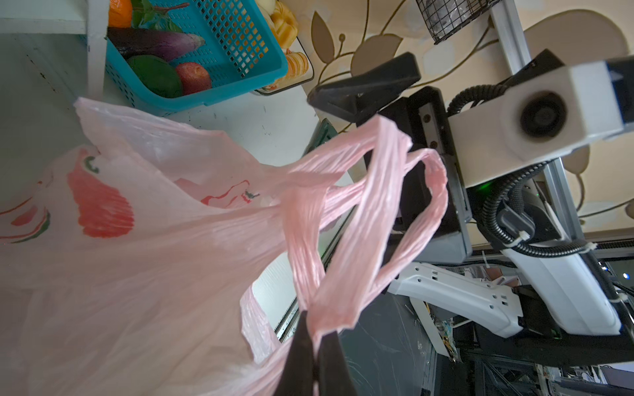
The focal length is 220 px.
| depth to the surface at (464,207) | 15 cm |
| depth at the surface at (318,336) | 8 cm |
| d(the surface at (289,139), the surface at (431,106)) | 37 cm |
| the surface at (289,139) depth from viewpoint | 50 cm |
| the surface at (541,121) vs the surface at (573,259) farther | the surface at (573,259) |
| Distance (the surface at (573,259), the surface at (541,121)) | 25 cm |
